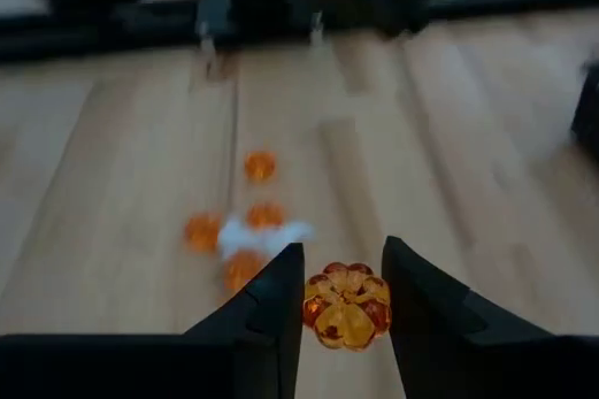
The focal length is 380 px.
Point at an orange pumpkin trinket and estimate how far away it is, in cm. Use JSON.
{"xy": [347, 305], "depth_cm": 8.9}
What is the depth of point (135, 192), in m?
0.26
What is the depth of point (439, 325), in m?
0.07
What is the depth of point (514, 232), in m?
0.23
